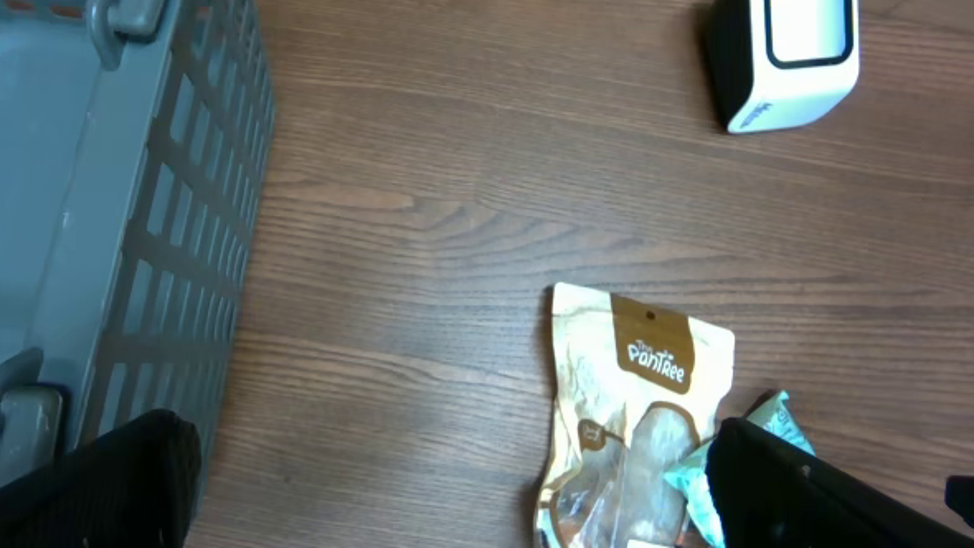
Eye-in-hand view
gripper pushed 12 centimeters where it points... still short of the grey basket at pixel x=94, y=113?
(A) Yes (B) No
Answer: B
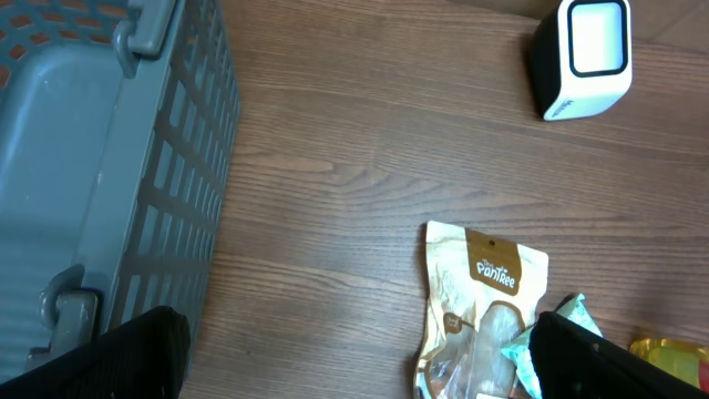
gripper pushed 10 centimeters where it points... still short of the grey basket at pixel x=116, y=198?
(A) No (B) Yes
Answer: A
